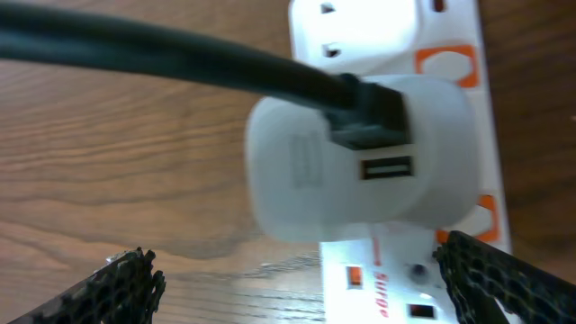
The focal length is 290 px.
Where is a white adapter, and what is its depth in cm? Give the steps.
Pixel: (327, 187)
Endpoints: (248, 171), (476, 143)
Apparent size = √((476 − 248)² + (171 − 143)²) = 230 px
True size ≈ 6.4 cm
Distance from the camera = focal length × true size ÷ apparent size = 290 × 6.4 ÷ 230 = 8.1 cm
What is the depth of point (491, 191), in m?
0.100
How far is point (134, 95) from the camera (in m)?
0.196
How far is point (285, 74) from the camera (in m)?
0.034
